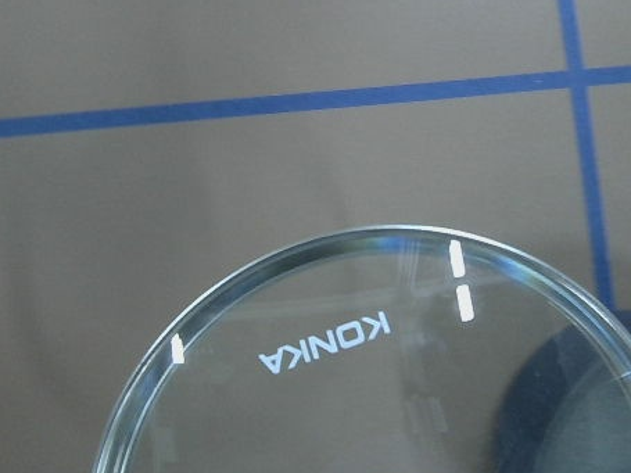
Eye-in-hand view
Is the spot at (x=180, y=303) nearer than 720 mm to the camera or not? Yes.
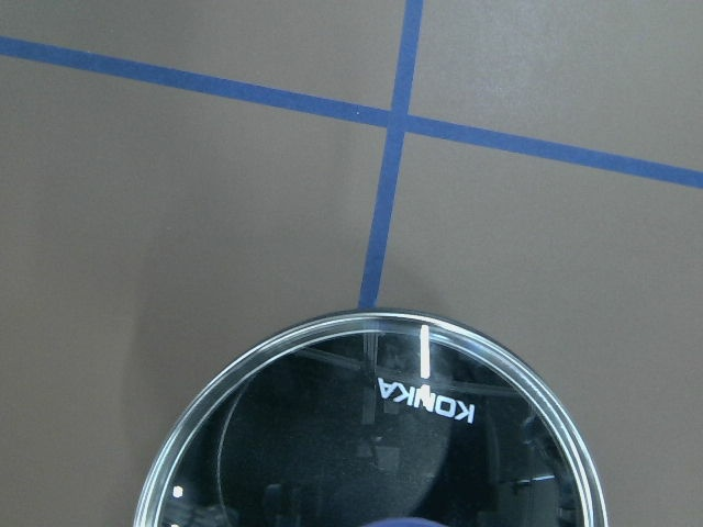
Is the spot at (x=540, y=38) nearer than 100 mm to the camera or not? No.
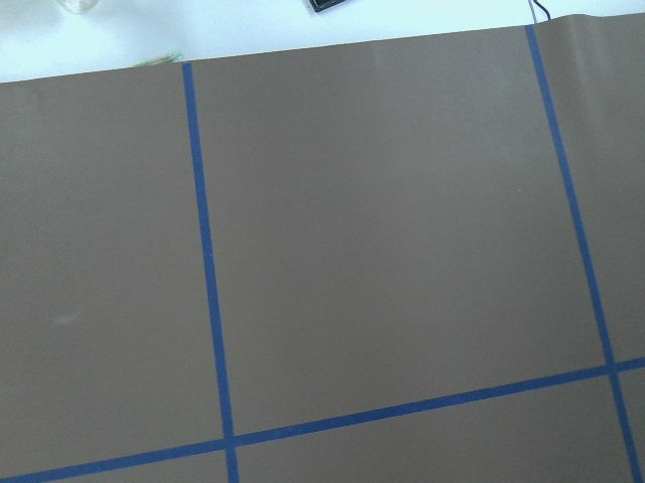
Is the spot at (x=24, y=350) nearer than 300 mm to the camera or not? No.
